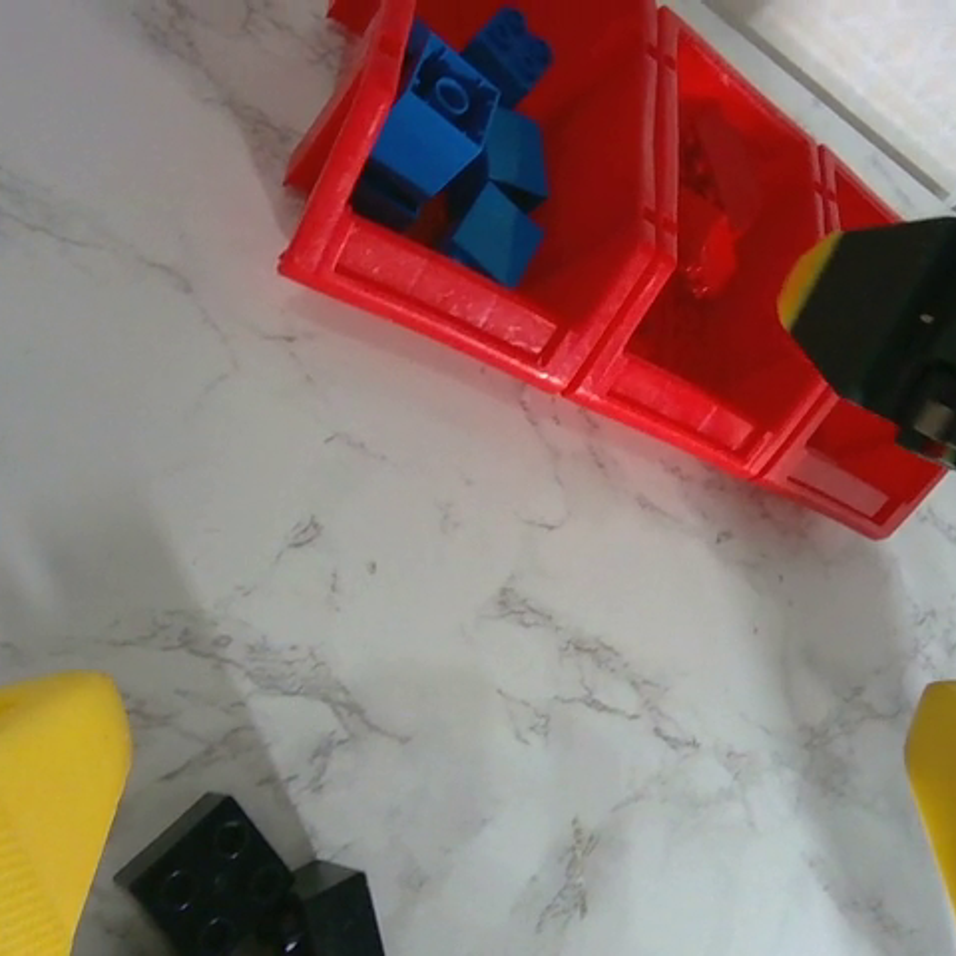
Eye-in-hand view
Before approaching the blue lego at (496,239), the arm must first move 1.0 cm to the left and 0.2 cm up.
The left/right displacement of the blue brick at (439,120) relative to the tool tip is 2.8 cm to the left.
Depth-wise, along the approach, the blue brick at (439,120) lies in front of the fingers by 21.3 cm.
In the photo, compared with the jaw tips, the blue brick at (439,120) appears higher.
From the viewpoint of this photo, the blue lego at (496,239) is 30.7 cm away.
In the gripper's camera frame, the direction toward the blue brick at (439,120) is up.
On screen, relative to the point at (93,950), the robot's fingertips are higher.
